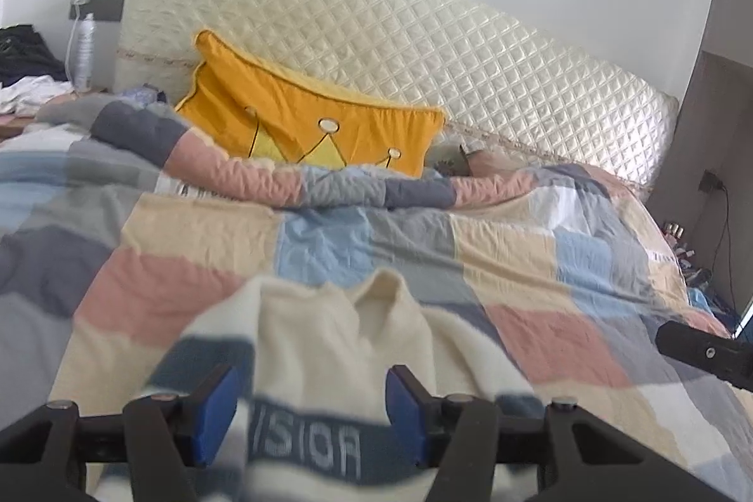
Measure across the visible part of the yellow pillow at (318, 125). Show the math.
Physical size ≈ 58.9 cm
Endpoints: (193, 83), (423, 161)
Size in the image = sqrt((423 - 193)^2 + (161 - 83)^2) = 243 px
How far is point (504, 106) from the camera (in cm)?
126.5
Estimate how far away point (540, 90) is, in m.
1.25
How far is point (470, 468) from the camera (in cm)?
7.2
